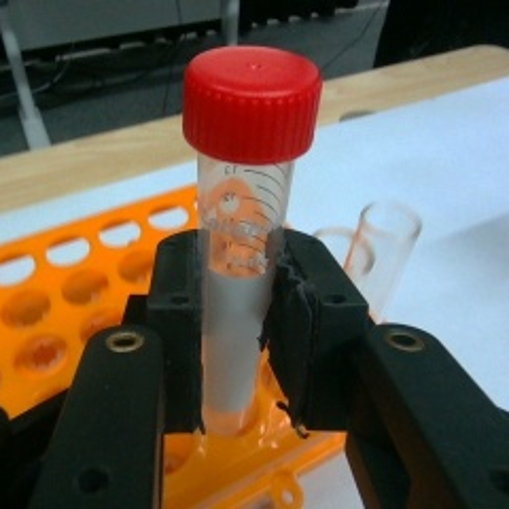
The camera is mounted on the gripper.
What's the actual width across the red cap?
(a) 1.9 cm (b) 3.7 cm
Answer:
a
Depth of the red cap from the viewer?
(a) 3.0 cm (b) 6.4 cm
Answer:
b
